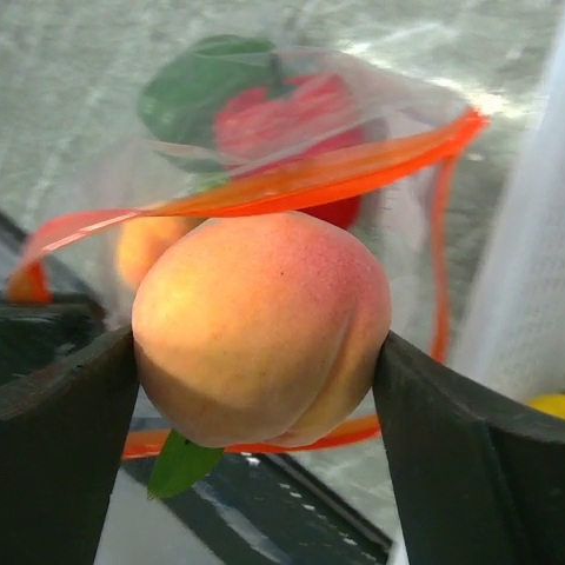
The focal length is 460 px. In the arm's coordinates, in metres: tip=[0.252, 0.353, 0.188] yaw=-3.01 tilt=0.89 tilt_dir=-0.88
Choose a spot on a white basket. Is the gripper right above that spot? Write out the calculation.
White basket: pixel (550, 326)
Spot straight below the gripper: (253, 337)
Offset right in the picture ≈ 0.078 m
Offset up in the picture ≈ -0.013 m (measured parallel to the ground, though from here the point appears above the landing spot)
Picture right, in the arm's axes = (cos(yaw), sin(yaw)) = (cos(-3.01), sin(-3.01)) = (-0.991, -0.131)
Picture up, in the arm's axes = (-sin(yaw), cos(yaw)) = (0.131, -0.991)
Move = offset right * picture right + offset up * picture up = 0.078 * (-0.991, -0.131) + (-0.013) * (0.131, -0.991) = (-0.079, 0.003) m
New position = tip + move = (0.252, 0.353) + (-0.079, 0.003) = (0.173, 0.356) m
Length of the move = sqrt((-0.079)^2 + 0.003^2) = 0.079 m
Lined up (within 0.02 m)? 0.079 >= 0.02, so no
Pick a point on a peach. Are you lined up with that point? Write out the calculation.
Peach: pixel (263, 314)
Spot straight below the gripper: (253, 337)
Offset right in the picture ≈ 0.020 m
Offset up in the picture ≈ 0.014 m
Picture right, in the arm's axes = (cos(yaw), sin(yaw)) = (cos(-3.01), sin(-3.01)) = (-0.991, -0.131)
Picture up, in the arm's axes = (-sin(yaw), cos(yaw)) = (0.131, -0.991)
Move = offset right * picture right + offset up * picture up = 0.020 * (-0.991, -0.131) + 0.014 * (0.131, -0.991) = (-0.018, -0.016) m
New position = tip + move = (0.252, 0.353) + (-0.018, -0.016) = (0.234, 0.337) m
Length of the move = sqrt((-0.018)^2 + (-0.016)^2) = 0.024 m
Lined up (within 0.02 m)? 0.024 >= 0.02, so no
